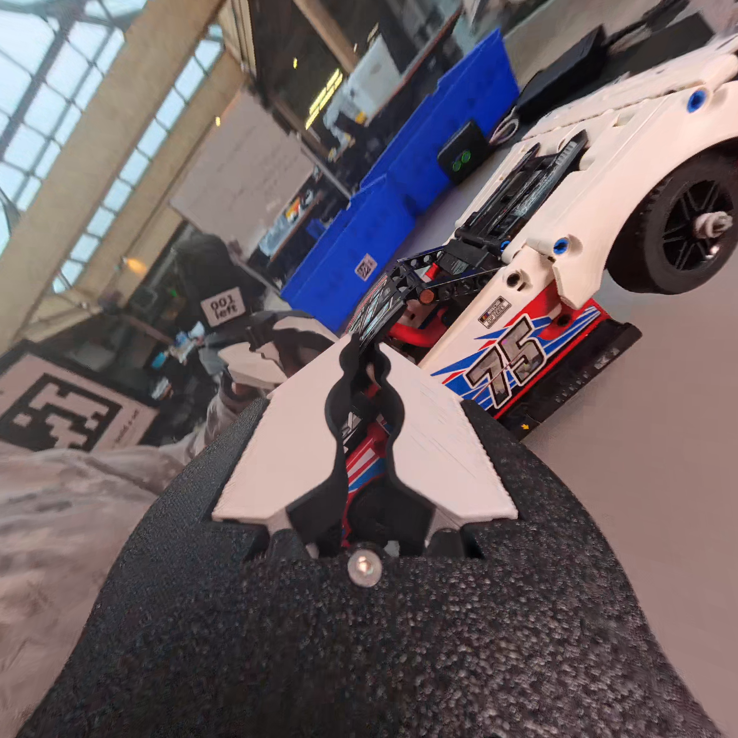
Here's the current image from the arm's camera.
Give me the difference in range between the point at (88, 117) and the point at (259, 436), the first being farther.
395.1cm
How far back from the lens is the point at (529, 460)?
7.6cm
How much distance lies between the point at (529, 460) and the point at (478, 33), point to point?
675.7cm
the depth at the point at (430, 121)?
53.0cm
